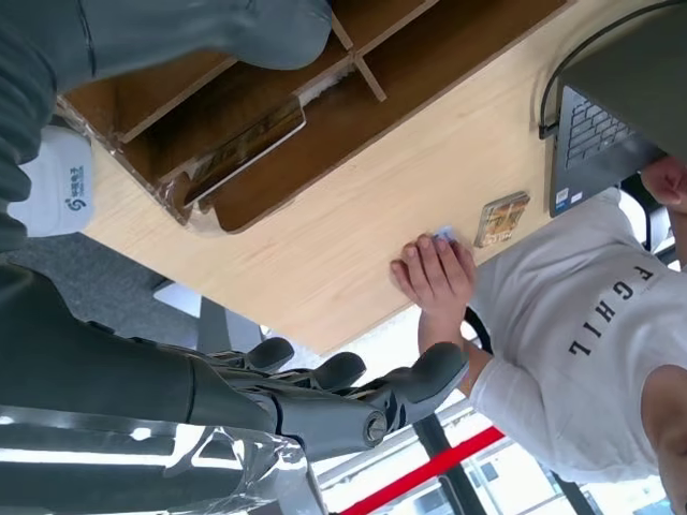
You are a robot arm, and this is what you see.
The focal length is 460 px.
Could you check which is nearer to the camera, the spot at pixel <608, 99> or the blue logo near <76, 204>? the blue logo near <76, 204>
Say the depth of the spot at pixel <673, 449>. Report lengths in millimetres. 644 mm
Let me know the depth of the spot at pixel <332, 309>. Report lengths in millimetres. 608 mm
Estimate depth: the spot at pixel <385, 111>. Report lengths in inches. 8.2 in
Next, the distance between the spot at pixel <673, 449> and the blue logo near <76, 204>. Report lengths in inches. 31.0 in
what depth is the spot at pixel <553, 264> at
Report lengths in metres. 0.867 m
